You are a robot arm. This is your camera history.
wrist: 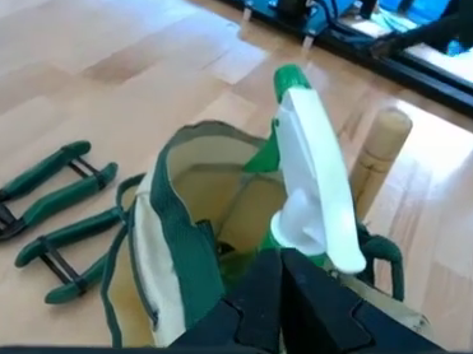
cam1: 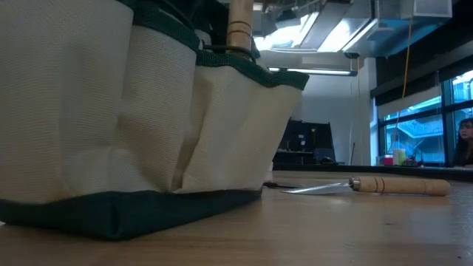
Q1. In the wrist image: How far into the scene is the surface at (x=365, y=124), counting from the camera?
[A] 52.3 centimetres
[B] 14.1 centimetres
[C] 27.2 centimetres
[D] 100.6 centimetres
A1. [A] 52.3 centimetres

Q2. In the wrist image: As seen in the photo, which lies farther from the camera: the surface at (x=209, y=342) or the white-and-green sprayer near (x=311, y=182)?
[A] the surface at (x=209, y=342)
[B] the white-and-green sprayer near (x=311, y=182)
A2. [B] the white-and-green sprayer near (x=311, y=182)

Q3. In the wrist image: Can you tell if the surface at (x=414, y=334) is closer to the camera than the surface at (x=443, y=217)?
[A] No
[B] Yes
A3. [B] Yes

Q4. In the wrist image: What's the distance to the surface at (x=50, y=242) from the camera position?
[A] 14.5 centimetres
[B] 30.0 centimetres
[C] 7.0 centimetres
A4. [B] 30.0 centimetres

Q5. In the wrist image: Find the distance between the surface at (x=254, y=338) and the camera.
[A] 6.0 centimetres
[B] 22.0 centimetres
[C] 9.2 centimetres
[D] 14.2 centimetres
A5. [A] 6.0 centimetres

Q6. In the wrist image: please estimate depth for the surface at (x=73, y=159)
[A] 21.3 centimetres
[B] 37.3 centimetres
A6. [B] 37.3 centimetres

